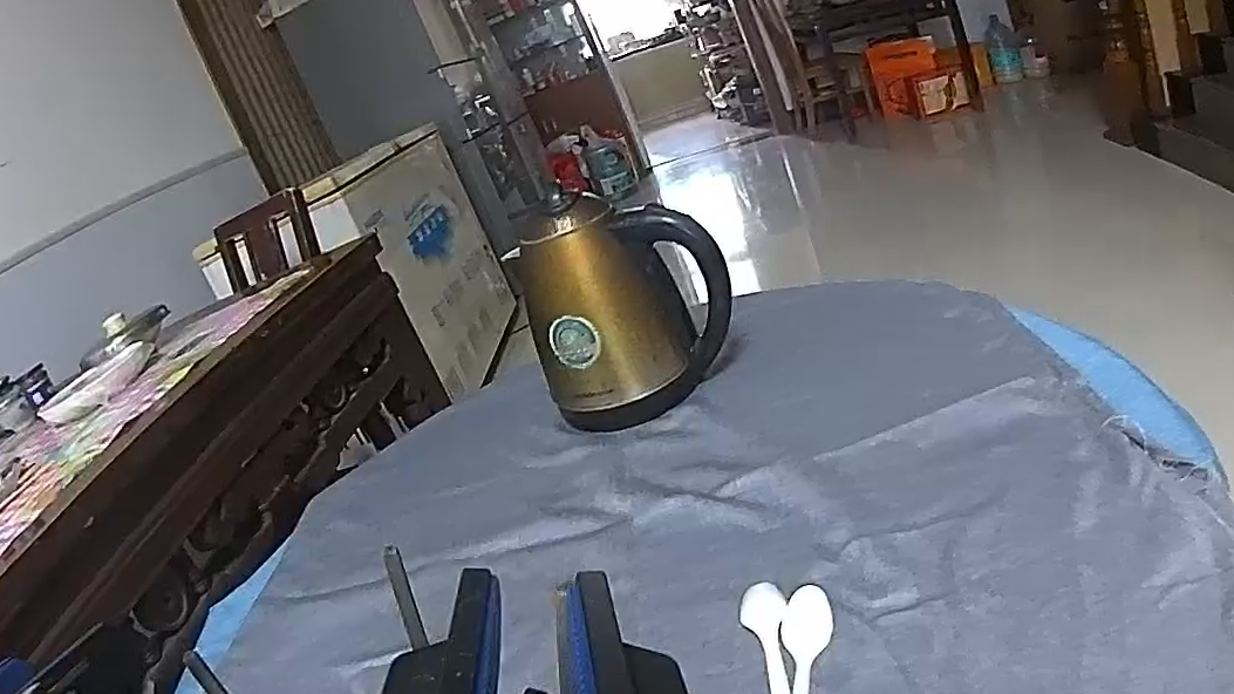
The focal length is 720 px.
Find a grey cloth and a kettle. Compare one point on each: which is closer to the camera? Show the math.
Grey cloth: at (1041, 592), depth ≈ 33.0 cm
Kettle: at (612, 328), depth ≈ 66.0 cm
Comparison: 33.0 < 66.0
Answer: grey cloth
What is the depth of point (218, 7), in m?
2.52
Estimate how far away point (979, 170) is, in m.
2.51
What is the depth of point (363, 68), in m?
2.88
